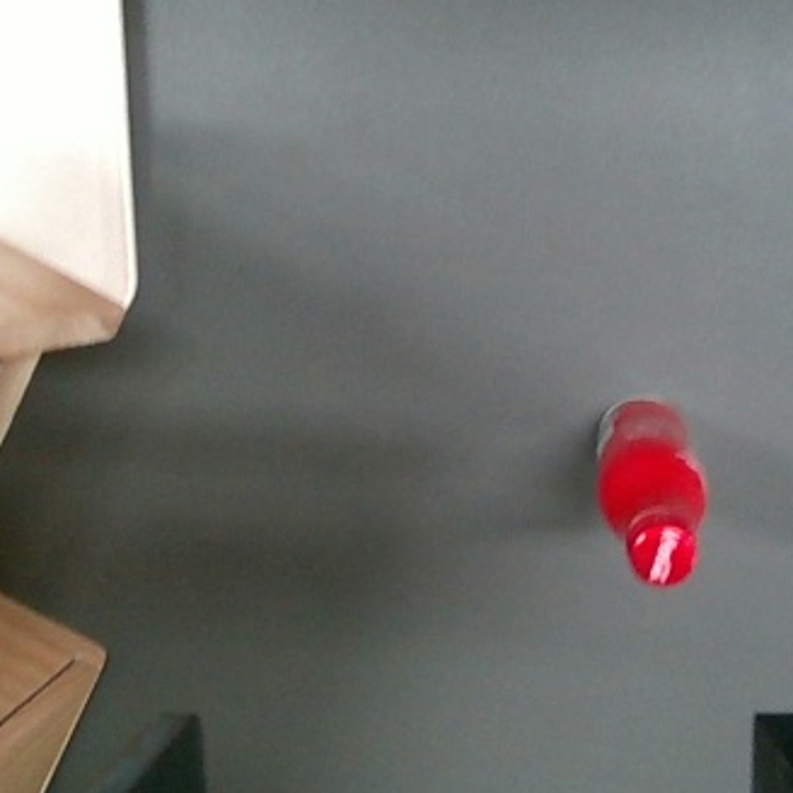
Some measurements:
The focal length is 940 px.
1. If I wanted my jaws lined up with the small red bottle, how far would I slide sideways?
[a] 2.5 inches to the left [b] 2.5 inches to the right
[b] 2.5 inches to the right
2. Moving forward 20 inches along where it's aimed, does the hand stay short of the small red bottle?
[a] Yes [b] No
[b] No
